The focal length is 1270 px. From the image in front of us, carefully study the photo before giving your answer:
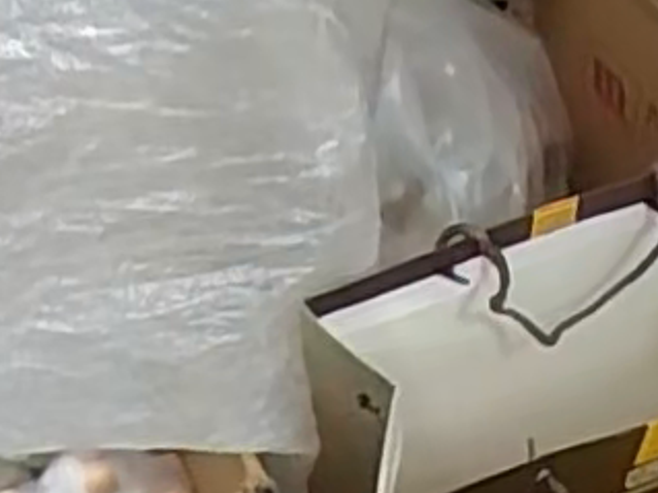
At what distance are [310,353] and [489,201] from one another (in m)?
0.214

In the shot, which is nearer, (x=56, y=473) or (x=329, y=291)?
(x=329, y=291)

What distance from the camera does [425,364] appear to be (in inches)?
26.08

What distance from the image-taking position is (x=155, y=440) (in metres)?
0.496

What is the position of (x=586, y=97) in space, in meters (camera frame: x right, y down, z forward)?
(0.184, -0.106, 0.901)

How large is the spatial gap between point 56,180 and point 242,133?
0.083 m

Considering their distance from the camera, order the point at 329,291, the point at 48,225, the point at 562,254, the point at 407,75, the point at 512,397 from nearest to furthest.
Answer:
the point at 48,225 < the point at 329,291 < the point at 562,254 < the point at 512,397 < the point at 407,75

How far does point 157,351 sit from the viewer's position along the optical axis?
18.63 inches

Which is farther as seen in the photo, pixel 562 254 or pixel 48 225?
pixel 562 254

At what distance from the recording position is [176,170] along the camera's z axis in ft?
1.491

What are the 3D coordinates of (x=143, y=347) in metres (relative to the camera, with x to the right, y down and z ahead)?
(-0.068, 0.037, 0.469)

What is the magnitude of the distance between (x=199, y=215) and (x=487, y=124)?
1.116 feet

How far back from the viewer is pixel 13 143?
39.5cm

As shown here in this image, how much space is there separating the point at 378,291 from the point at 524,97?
0.283 meters

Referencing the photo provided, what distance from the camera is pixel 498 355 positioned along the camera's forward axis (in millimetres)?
682

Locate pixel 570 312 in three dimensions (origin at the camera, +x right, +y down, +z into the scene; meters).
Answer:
(0.130, 0.035, 0.676)

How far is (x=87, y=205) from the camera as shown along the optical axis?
0.430 metres

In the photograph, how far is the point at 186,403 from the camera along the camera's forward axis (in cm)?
49.1

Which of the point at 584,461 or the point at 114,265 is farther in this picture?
the point at 584,461

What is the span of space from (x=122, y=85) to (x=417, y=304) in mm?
243

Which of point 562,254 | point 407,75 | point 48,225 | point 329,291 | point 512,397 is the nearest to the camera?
point 48,225

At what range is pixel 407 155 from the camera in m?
0.780

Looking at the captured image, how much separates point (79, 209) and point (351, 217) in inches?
5.84
